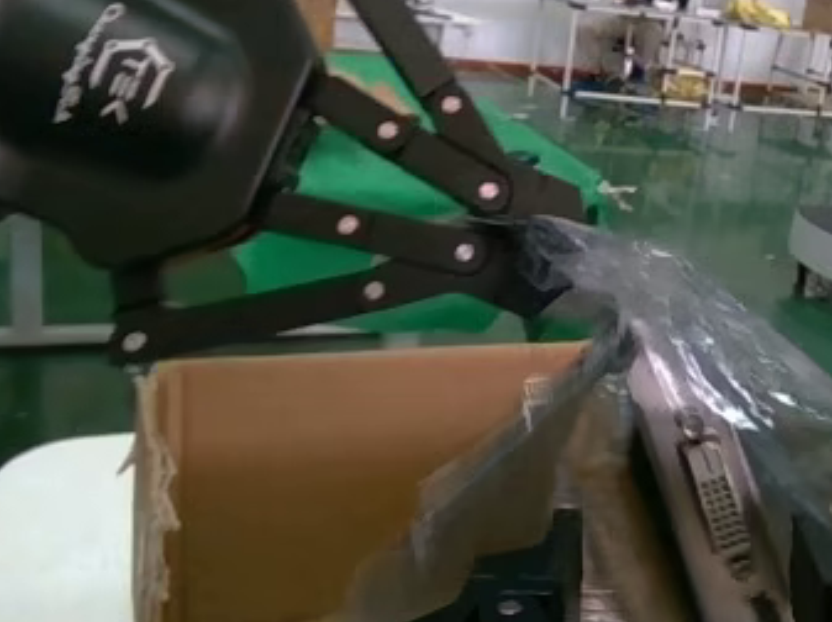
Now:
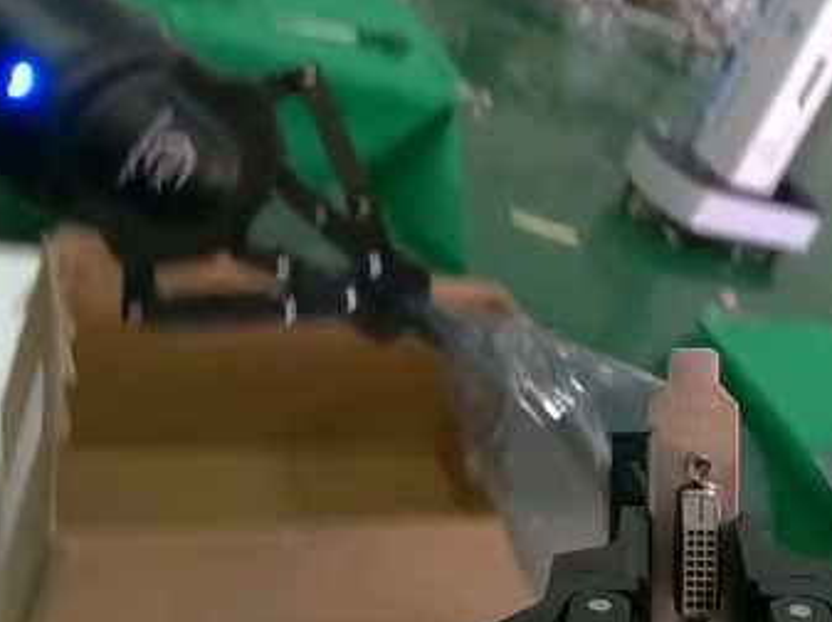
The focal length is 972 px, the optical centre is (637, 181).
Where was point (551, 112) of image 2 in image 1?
[700, 220]
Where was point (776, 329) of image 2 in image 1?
out of view
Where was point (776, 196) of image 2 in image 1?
out of view
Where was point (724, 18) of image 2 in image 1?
out of view
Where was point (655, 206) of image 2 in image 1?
out of view
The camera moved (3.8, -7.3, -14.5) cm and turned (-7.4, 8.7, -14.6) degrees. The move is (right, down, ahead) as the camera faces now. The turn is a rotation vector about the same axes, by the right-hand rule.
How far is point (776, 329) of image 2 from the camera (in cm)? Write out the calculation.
In image 1: out of view, so can't triangulate
Depth by eye ≈ 137.6 cm
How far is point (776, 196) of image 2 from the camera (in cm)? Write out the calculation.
In image 1: out of view, so can't triangulate
Depth by eye ≈ 349.7 cm
